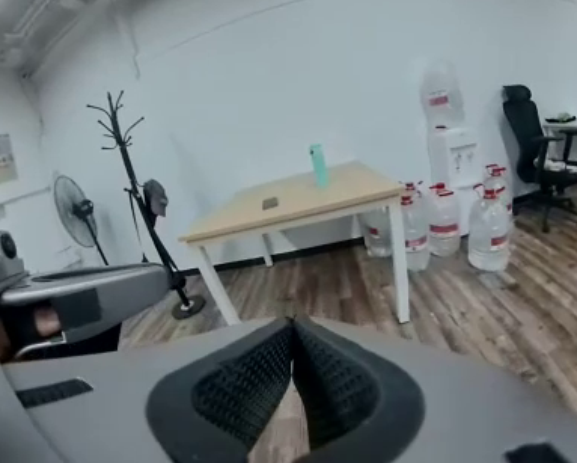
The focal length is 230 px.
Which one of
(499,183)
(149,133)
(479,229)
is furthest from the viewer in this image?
(149,133)

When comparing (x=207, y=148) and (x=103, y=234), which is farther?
(x=103, y=234)

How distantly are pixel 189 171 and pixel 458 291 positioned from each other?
2.504 metres

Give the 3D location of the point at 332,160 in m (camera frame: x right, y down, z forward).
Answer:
(0.397, -0.635, 1.991)

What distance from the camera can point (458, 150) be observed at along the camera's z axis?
5.027 feet

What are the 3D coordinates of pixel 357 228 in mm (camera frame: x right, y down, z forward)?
(674, -23, 2192)

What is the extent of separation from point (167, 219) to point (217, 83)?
1.537m

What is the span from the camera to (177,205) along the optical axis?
7.660ft

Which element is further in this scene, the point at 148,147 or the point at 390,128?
the point at 148,147

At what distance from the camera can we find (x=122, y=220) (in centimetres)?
248.3

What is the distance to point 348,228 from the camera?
86.56 inches

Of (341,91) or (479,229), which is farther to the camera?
(341,91)

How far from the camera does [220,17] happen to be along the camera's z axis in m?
1.569

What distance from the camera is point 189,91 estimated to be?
6.121ft

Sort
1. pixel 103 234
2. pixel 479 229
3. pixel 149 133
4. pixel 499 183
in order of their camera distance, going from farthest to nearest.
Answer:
pixel 103 234, pixel 149 133, pixel 499 183, pixel 479 229

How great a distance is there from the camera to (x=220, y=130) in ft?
6.517

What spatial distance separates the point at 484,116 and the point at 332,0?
1.795 metres

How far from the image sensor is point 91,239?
2.230 m

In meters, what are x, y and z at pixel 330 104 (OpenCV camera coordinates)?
(0.371, -1.096, 1.803)

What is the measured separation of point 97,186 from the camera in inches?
92.84

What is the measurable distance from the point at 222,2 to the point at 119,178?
219.2 centimetres

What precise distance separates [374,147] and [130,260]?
3177mm

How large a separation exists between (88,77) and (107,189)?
4.633ft
